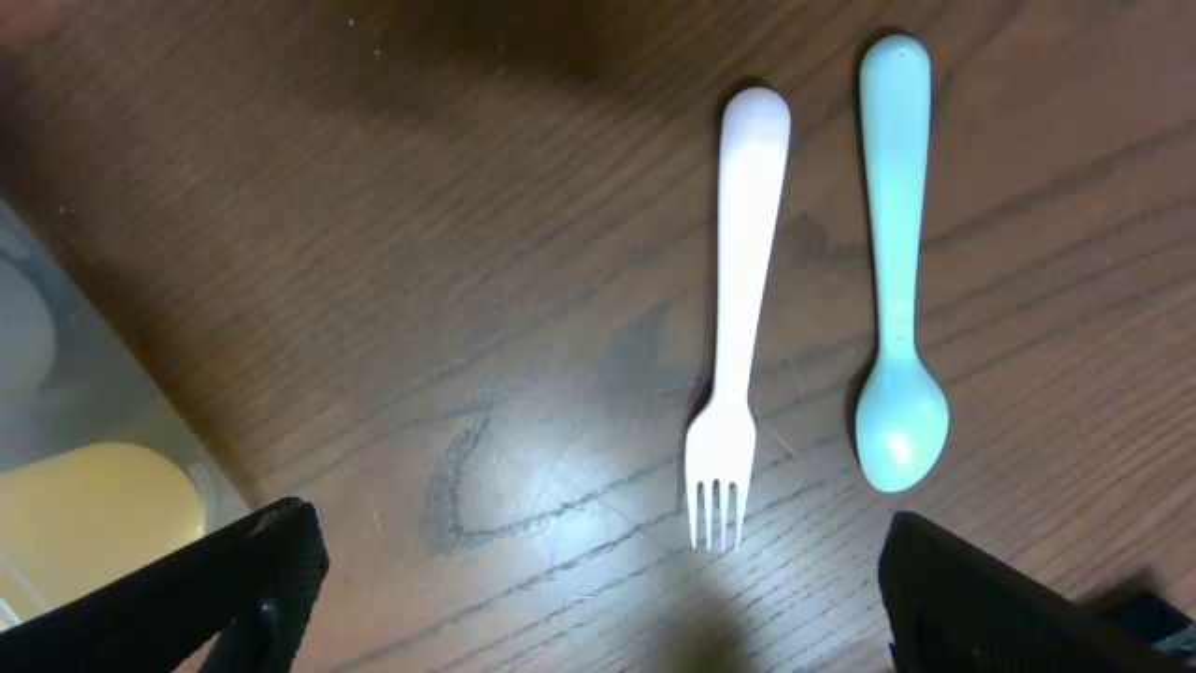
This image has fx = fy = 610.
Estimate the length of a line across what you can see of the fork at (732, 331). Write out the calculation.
Actual size ~ 16.6 cm
Opposite edges: (708, 548), (759, 89)
Size in pixels = sqrt((759 - 708)**2 + (548 - 89)**2) = 462 px
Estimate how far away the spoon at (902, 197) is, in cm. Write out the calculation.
Actual size ~ 15.5 cm
Opposite edges: (902, 36), (902, 490)
Size in pixels = 490 - 36 = 454 px
Depth = focal length * actual size / size in pixels = 610 * 15.5 / 454 = 20.8 cm
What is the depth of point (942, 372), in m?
0.219
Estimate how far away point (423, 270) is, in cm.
20.8
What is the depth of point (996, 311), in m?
0.213
